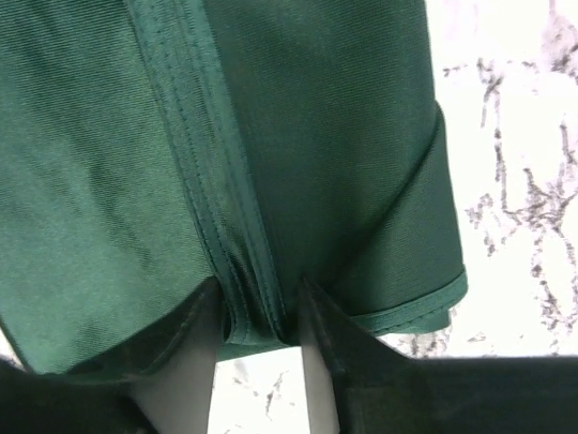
Please tell me the depth of the napkin located at (58, 133) as seen from the camera.
A) 13 centimeters
B) 3 centimeters
C) 6 centimeters
D) 27 centimeters
-> A) 13 centimeters
Estimate the camera's range to the spot at (39, 137).
A) 13 centimeters
B) 9 centimeters
-> A) 13 centimeters
Quick one: depth of the spot at (336, 135)?
A) 3 centimeters
B) 2 centimeters
C) 6 centimeters
D) 13 centimeters
-> D) 13 centimeters
How far away does the spot at (369, 36) sit from the point where this was shot?
A) 6 centimeters
B) 12 centimeters
-> B) 12 centimeters
What depth would a depth sensor at the camera report for the spot at (107, 68)?
A) 12 centimeters
B) 25 centimeters
-> A) 12 centimeters
Find the distance between the spot at (522, 64) and the camera.
A) 6 centimeters
B) 12 centimeters
-> B) 12 centimeters
